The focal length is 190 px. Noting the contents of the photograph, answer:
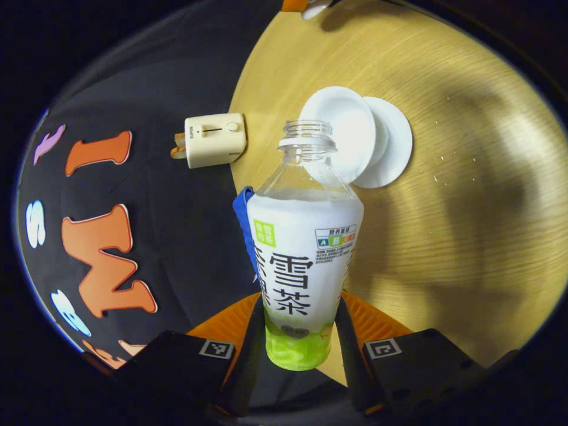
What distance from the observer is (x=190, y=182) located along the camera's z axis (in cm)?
57.4

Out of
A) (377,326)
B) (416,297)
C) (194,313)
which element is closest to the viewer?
(377,326)

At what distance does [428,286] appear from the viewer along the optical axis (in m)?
0.129

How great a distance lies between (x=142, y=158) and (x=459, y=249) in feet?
2.672

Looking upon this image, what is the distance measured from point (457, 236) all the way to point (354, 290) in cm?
15.9

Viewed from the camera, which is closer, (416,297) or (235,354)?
(235,354)

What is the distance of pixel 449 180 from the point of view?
0.333 ft

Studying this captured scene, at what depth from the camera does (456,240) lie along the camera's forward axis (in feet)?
0.338

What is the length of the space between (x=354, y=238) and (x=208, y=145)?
0.422 metres

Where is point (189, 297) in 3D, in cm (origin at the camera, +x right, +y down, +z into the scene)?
(-28.4, 27.7, 45.2)

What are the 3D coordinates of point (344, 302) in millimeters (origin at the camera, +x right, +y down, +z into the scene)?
(42, 73, 118)

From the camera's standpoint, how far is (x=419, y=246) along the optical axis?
13.6 cm

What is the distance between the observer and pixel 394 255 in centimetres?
16.0

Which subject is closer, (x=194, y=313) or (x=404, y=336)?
(x=404, y=336)

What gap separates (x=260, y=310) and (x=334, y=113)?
200 millimetres

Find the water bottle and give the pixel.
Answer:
[303,248]

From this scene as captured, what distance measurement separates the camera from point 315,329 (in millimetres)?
98

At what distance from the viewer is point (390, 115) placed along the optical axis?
127 mm
